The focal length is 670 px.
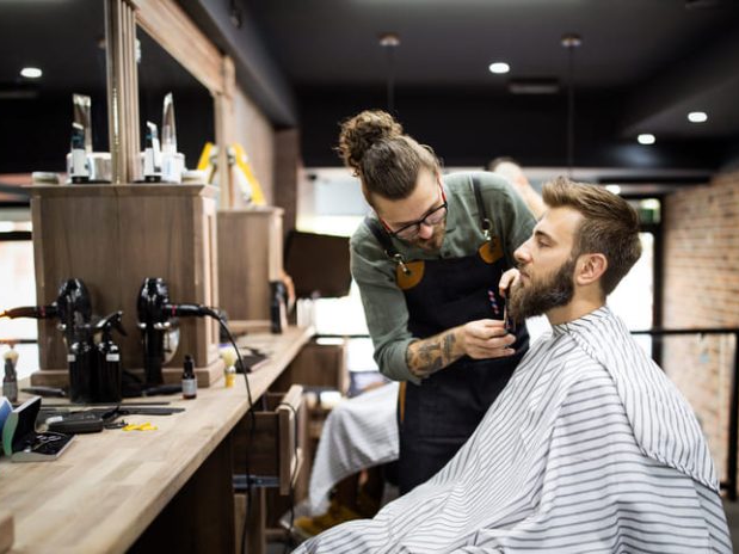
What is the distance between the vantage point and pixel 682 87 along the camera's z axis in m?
4.31

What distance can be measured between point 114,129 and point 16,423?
3.30 ft

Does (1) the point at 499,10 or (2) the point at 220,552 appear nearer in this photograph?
(2) the point at 220,552

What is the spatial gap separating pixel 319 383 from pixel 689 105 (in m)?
3.08

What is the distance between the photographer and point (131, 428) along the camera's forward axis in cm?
147

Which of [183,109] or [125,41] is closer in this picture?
[125,41]

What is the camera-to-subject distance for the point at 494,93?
5.32 m

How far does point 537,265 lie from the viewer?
157cm

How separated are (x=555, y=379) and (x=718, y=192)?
17.3 feet

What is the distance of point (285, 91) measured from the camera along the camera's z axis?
4.75 m

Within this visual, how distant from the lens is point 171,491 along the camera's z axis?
114 centimetres

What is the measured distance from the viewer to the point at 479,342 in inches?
64.3

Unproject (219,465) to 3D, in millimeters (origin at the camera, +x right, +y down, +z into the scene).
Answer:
(-399, 499, 1776)

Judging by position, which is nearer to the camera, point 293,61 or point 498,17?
point 498,17

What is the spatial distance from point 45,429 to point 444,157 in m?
4.52

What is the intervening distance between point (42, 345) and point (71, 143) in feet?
1.81

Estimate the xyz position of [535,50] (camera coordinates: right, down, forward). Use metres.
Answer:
(1.06, -1.44, 4.22)

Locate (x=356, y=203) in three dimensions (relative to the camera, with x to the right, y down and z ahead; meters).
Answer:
(-0.15, -0.87, 7.86)

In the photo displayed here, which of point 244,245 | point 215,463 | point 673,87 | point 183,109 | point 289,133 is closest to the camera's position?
point 215,463

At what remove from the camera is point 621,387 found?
52.6 inches

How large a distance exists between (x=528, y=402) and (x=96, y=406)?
3.45ft

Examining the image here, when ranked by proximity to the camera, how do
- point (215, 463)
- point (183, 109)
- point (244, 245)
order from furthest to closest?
point (244, 245), point (183, 109), point (215, 463)

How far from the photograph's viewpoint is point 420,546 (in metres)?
1.31
